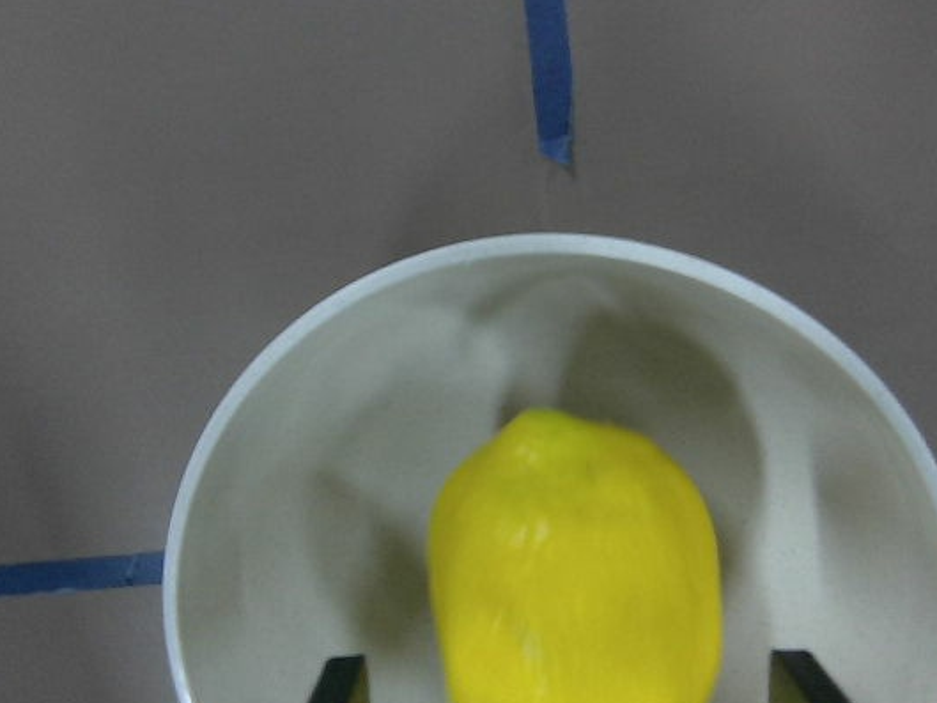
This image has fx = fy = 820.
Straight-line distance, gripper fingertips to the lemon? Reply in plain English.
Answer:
About 0.6 inches.
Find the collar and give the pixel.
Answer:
The camera can't see the collar from here.
